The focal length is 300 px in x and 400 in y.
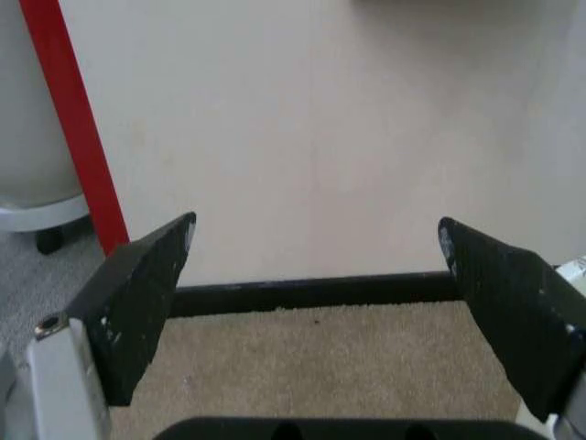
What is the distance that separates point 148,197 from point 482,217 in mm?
576

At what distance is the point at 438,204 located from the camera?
0.505 meters

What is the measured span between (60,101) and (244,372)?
539 mm

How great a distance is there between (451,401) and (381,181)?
271mm

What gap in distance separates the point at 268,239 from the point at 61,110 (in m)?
0.469

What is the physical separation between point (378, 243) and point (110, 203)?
0.589m

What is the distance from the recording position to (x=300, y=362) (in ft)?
1.646

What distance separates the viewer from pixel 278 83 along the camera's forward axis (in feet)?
1.427

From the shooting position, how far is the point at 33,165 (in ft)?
2.256

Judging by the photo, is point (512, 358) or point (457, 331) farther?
point (457, 331)

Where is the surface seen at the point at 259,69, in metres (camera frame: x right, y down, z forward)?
(-0.048, -0.163, 0.428)

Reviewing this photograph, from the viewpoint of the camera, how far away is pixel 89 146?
24.36 inches

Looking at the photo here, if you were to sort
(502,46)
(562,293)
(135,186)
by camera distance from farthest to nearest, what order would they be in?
(135,186)
(502,46)
(562,293)

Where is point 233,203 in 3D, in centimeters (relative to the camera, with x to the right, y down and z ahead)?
(-10.3, -2.2, 50.9)

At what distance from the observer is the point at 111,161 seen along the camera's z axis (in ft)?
1.584

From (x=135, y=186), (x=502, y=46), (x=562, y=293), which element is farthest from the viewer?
(x=135, y=186)

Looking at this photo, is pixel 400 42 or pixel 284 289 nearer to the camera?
pixel 400 42

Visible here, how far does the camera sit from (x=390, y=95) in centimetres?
44.0

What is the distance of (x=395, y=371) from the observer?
477 mm

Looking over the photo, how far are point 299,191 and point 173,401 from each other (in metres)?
0.327

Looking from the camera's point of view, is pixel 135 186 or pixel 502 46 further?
pixel 135 186

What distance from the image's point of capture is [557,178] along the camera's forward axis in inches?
19.04

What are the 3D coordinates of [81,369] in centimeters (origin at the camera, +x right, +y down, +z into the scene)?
(-4.5, 2.4, 6.2)
